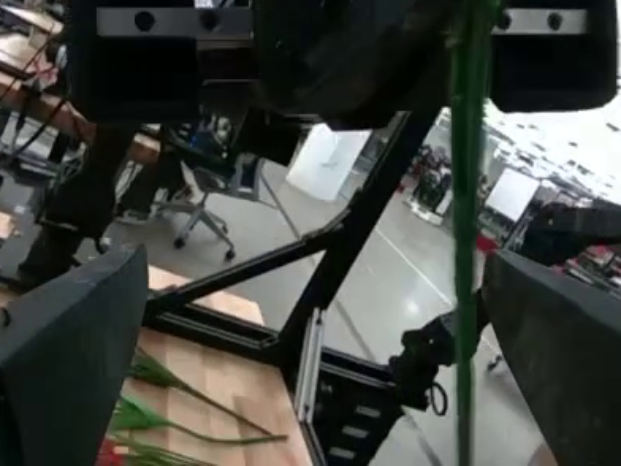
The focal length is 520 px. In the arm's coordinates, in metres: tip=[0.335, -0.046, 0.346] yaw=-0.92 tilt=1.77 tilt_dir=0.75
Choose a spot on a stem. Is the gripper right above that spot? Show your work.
Stem: pixel (474, 133)
Spot straight below the gripper: (324, 274)
Gap right in the image ≈ 0.016 m
Gap up in the image ≈ 0.005 m
Image right, in the arm's axes = (cos(yaw), sin(yaw)) = (cos(-0.92), sin(-0.92)) = (0.606, -0.796)
Image up, in the arm's axes = (-sin(yaw), cos(yaw)) = (0.796, 0.606)
Move = gap right · image right + gap up · image up = 0.016 · (0.606, -0.796) + 0.005 · (0.796, 0.606) = (0.014, -0.010) m
New position = tip + move = (0.335, -0.046) + (0.014, -0.010) = (0.349, -0.056) m
Distance to move = √(0.014² + (-0.010)²) = 0.017 m
Lined up (within 0.02 m)? 0.017 < 0.02, so yes
